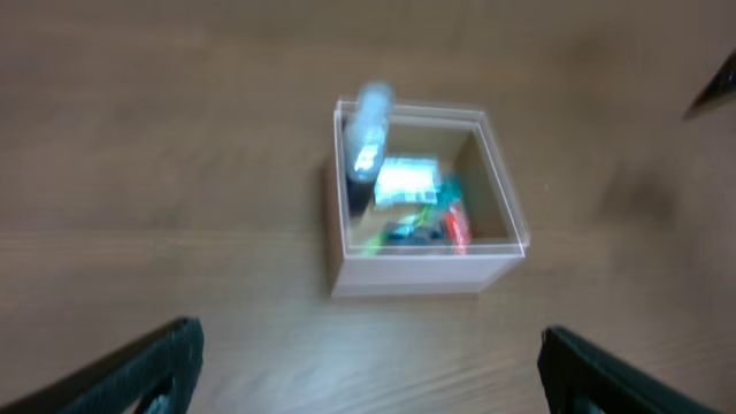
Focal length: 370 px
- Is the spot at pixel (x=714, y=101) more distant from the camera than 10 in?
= Yes.
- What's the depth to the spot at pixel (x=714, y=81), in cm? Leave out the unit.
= 44.3
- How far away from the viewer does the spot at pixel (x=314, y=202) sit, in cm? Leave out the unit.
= 47.3
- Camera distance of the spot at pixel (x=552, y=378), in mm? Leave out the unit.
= 88
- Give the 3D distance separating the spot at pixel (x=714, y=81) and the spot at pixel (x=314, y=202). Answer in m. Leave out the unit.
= 0.505
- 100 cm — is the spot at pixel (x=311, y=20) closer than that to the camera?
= Yes.
